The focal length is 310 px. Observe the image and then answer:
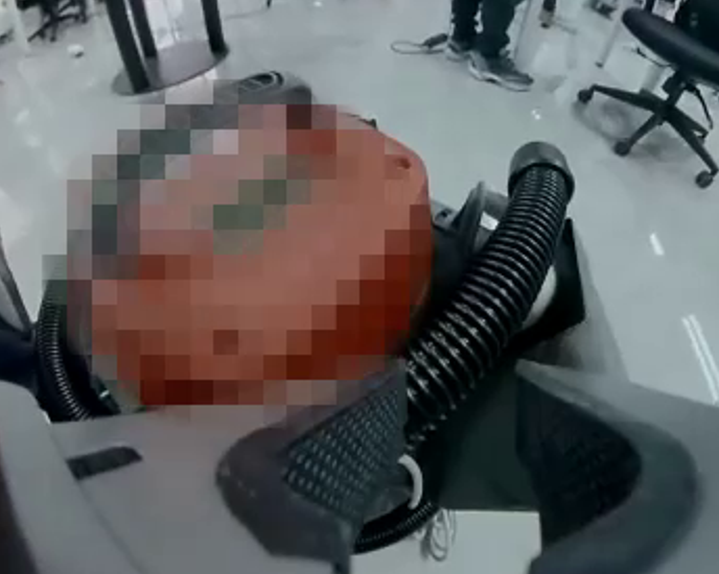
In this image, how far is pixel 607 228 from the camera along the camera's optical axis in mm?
646

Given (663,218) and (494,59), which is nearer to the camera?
(663,218)

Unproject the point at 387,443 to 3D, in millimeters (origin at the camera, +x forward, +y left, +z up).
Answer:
(111, -8, -55)

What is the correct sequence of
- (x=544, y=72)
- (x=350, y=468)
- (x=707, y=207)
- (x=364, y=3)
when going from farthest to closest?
(x=364, y=3) > (x=544, y=72) > (x=707, y=207) > (x=350, y=468)

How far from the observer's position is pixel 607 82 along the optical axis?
1.09 meters

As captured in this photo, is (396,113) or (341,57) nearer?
(396,113)

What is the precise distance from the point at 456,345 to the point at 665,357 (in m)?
0.69

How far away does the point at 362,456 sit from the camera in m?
0.10

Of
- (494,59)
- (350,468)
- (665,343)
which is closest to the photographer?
(350,468)

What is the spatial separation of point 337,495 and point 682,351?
2.594 ft

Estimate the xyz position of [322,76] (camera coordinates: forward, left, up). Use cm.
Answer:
(107.5, 18.4, 78.5)

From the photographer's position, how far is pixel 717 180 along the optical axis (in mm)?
699

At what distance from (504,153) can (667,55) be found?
638 millimetres

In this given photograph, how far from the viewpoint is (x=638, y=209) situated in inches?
26.09

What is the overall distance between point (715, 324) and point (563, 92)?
111.9cm

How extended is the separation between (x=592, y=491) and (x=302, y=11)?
233.4 centimetres

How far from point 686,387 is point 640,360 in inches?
5.11

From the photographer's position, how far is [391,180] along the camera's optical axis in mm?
160

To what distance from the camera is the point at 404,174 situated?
16.4 centimetres

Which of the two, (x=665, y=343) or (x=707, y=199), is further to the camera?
(x=707, y=199)

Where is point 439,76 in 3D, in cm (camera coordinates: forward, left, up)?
(105.8, -28.2, 83.7)

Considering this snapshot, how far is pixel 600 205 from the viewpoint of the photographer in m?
0.68

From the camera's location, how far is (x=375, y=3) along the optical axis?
166.3cm
